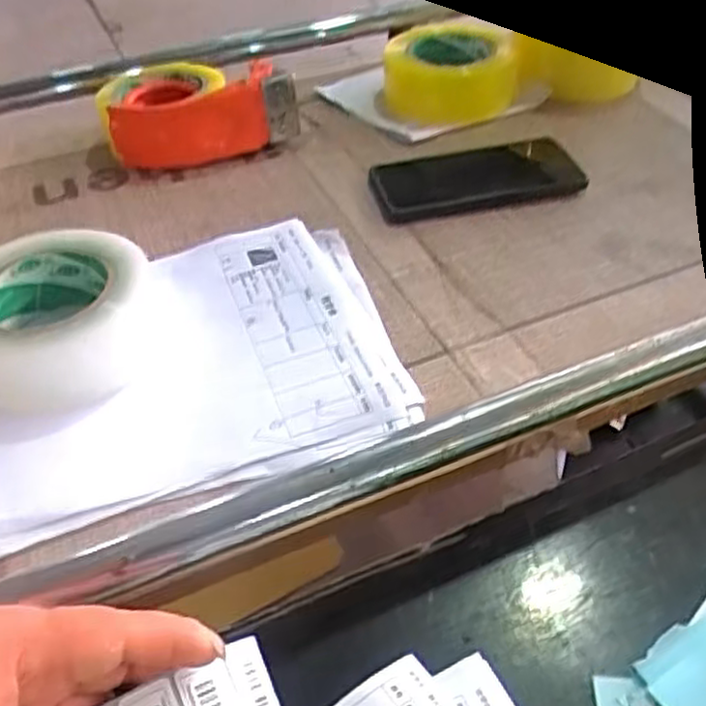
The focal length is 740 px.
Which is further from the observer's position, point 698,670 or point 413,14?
point 413,14

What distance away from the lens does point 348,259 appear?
0.526 m

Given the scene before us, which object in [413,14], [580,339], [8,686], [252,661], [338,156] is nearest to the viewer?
[8,686]

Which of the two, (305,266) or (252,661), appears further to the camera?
(305,266)

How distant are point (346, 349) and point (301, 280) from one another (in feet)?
0.243

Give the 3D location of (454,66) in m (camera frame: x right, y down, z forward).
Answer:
(0.090, -0.256, 0.660)

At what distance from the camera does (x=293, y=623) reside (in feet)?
1.241

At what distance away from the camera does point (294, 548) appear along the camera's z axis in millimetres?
402

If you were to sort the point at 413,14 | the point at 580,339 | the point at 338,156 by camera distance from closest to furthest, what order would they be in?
the point at 580,339
the point at 338,156
the point at 413,14

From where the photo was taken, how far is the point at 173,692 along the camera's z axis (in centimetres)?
28.0

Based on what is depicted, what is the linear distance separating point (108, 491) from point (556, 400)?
0.785 ft

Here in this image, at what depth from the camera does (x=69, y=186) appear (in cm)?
62.7

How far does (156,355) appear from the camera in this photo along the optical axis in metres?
0.459

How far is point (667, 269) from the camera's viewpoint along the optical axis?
0.505m

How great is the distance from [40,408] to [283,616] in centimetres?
19.3

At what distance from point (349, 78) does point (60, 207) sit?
0.300 meters

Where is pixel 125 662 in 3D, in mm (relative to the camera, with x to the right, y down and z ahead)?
(-85, 116, 275)

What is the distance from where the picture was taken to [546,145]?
1.981 feet

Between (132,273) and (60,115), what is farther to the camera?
(60,115)

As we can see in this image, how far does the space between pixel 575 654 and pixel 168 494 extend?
21.7 cm

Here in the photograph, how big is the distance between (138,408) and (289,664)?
0.562 ft

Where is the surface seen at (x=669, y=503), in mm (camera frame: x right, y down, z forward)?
(176, 84, 411)

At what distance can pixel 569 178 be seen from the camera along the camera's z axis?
571mm
